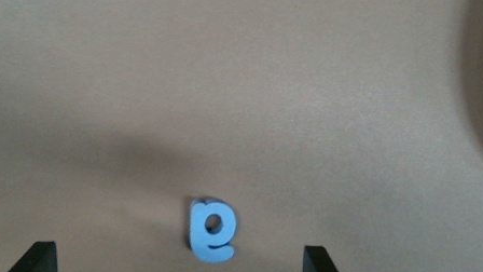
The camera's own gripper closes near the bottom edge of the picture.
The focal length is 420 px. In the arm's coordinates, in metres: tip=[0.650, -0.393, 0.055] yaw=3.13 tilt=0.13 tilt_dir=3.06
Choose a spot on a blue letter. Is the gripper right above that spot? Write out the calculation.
Blue letter: at (211, 231)
Going straight down, the gripper lands at: (173, 212)
Error right in the picture ≈ 0.020 m
Error up in the picture ≈ -0.012 m
Picture right, in the arm's axes = (cos(yaw), sin(yaw)) = (cos(3.13), sin(3.13)) = (-1.000, 0.012)
Picture up, in the arm's axes = (-sin(yaw), cos(yaw)) = (-0.012, -1.000)
Move = error right · picture right + error up · picture up = 0.020 · (-1.000, 0.012) + (-0.012) · (-0.012, -1.000) = (-0.020, 0.012) m
New position = tip + move = (0.650, -0.393) + (-0.020, 0.012) = (0.630, -0.381) m
Distance to move = √((-0.020)² + 0.012²) = 0.023 m
Lined up (within 0.02 m)? 0.023 ≥ 0.02, so no
